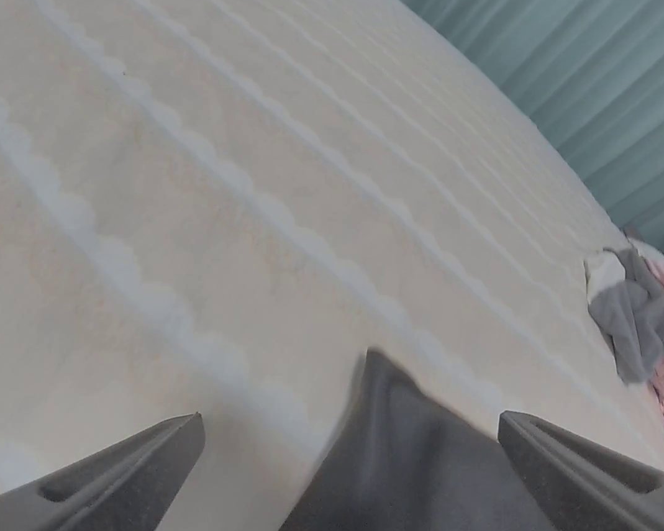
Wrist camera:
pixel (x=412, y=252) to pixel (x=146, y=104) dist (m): 0.188
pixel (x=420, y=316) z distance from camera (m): 0.183
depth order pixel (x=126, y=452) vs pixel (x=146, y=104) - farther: pixel (x=146, y=104)
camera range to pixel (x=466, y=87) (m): 0.590
